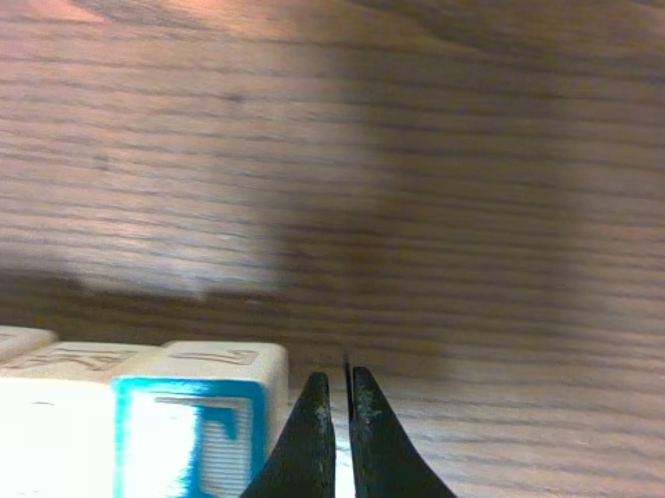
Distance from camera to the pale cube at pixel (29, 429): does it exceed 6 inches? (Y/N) N
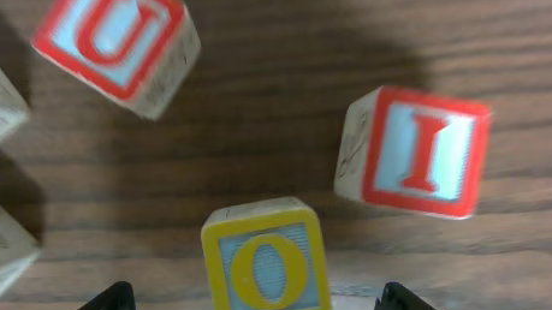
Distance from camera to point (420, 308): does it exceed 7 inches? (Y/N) N
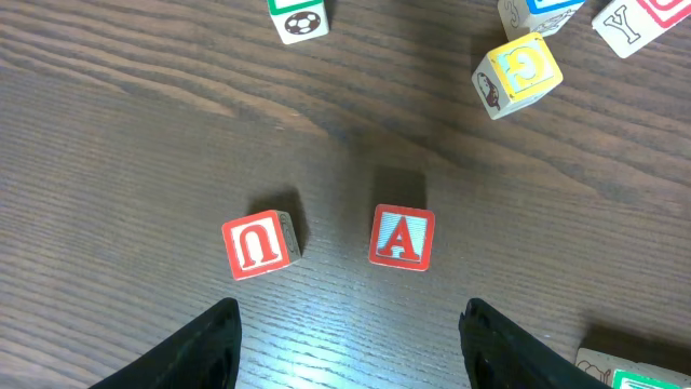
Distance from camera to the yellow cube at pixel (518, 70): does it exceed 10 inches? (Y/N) N
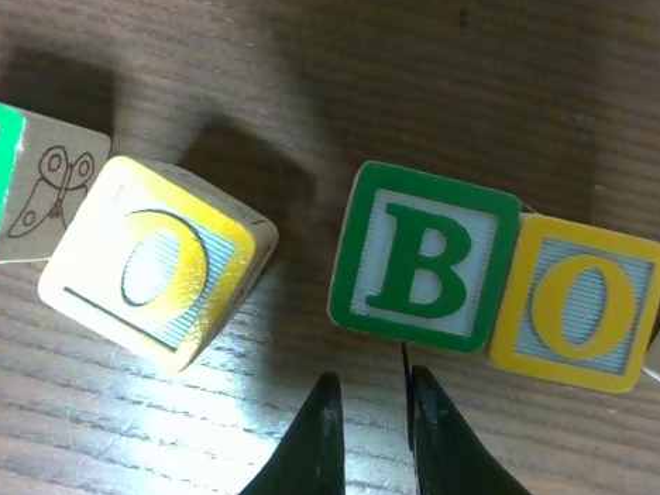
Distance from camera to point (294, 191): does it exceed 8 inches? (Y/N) N
